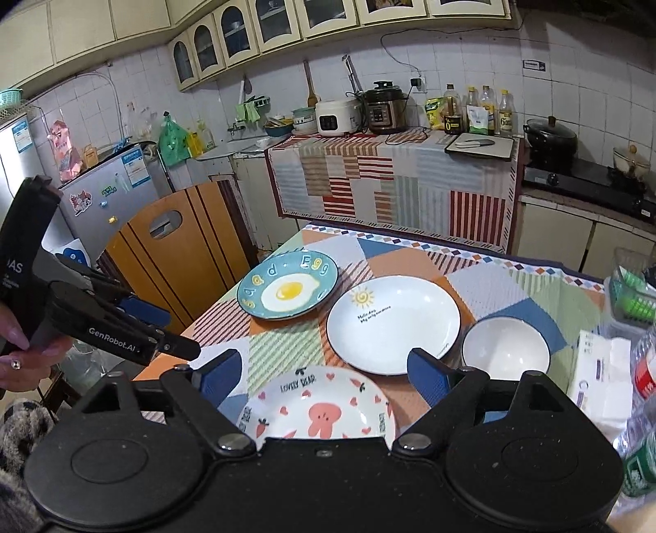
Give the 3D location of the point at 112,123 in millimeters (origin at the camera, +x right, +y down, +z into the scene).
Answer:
(-1561, -1209, 1645)

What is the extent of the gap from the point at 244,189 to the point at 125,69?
1458 millimetres

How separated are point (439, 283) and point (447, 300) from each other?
0.09 m

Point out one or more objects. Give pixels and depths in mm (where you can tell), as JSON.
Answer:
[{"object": "white bowl", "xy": [504, 349], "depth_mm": 353}, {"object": "cloth-covered counter", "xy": [393, 176], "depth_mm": 1317}, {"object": "small sun", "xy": [363, 297], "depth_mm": 514}, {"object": "white tissue box", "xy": [603, 376]}]

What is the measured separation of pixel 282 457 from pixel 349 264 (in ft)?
1.91

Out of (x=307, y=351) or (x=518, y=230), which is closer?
(x=307, y=351)

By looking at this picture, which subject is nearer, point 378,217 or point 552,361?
point 552,361

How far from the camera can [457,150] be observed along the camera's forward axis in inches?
40.58

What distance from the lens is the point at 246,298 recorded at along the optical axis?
0.58 meters

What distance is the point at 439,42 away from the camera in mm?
1086

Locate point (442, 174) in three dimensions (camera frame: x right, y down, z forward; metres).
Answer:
(0.506, -0.472, 1.169)

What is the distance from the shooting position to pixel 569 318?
1.248ft

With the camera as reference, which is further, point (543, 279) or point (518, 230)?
point (518, 230)

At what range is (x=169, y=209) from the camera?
0.69 metres

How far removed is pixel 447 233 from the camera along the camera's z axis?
4.348 feet

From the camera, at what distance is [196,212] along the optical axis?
739 millimetres

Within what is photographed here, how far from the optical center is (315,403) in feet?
1.27

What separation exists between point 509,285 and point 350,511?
1.796 ft
